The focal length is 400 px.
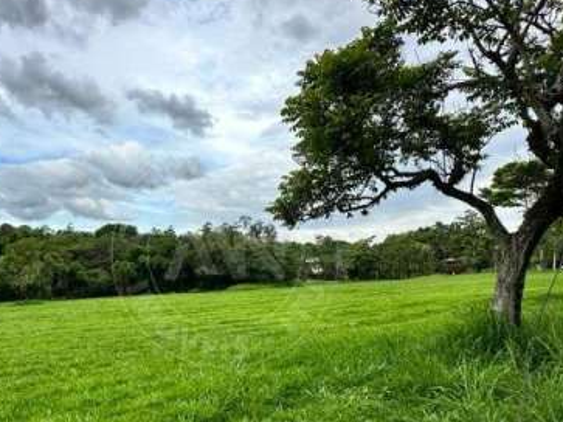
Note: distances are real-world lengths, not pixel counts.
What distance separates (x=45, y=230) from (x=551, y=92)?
200ft

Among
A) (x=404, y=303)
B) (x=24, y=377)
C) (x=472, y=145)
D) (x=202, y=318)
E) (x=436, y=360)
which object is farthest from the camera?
(x=404, y=303)

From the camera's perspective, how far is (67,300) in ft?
112

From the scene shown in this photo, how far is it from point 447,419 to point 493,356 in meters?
1.79

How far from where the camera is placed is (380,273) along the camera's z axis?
4703cm

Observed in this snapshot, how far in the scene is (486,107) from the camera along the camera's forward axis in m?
7.12

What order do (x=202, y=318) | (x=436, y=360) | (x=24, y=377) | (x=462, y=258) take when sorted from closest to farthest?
(x=436, y=360) → (x=24, y=377) → (x=202, y=318) → (x=462, y=258)

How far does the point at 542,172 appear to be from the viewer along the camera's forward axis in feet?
41.9

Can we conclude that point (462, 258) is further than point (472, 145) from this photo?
Yes

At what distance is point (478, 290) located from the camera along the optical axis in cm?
2241

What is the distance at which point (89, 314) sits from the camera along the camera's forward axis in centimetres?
1732

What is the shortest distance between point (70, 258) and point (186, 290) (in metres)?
13.8

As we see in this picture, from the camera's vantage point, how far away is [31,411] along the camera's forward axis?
13.1ft

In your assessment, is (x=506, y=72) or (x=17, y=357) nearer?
(x=506, y=72)

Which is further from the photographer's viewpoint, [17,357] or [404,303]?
[404,303]

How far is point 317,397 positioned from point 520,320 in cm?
364

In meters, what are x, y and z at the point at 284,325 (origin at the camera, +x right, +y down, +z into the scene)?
(0.01, 3.29, 11.20)

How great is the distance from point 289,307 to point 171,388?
11843 millimetres

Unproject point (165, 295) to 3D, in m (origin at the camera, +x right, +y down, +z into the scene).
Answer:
(-8.54, 6.18, 27.39)

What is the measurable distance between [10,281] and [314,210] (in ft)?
132

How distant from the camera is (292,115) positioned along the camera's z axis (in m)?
6.20

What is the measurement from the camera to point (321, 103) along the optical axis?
231 inches

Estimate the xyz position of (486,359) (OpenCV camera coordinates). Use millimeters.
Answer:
(2171, 1643, 4567)
